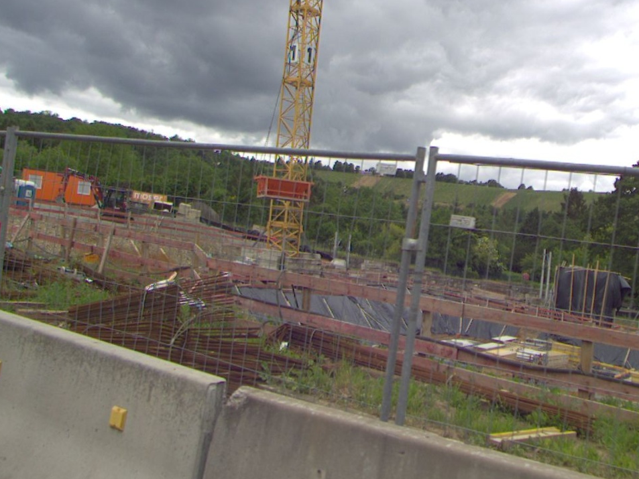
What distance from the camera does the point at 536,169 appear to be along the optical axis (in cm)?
280

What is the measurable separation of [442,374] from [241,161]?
4503mm

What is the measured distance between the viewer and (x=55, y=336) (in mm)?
8423

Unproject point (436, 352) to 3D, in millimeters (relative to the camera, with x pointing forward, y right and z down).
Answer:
(7510, 1354, 1256)

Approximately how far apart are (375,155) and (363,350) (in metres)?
5.36

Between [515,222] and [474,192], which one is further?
[474,192]

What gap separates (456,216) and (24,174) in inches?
111

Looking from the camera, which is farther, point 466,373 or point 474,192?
point 466,373

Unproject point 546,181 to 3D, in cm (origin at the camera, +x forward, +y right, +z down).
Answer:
(279, 99, -25)

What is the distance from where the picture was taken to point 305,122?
48.3m

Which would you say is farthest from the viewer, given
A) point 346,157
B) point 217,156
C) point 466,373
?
point 466,373

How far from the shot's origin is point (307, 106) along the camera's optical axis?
4839 cm

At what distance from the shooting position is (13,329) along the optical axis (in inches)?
334

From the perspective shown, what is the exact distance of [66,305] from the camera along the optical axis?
32.2ft

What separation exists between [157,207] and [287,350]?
6585cm

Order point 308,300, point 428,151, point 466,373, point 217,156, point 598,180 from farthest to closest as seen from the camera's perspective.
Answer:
point 308,300
point 466,373
point 217,156
point 428,151
point 598,180

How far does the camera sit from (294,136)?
47.7m

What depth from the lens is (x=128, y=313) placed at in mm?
8372

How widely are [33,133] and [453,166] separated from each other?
133 inches

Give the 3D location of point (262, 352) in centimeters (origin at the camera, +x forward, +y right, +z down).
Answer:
(765, -63, 123)

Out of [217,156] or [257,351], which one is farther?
[257,351]

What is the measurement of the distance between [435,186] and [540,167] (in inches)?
19.7

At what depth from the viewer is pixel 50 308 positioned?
9.66m
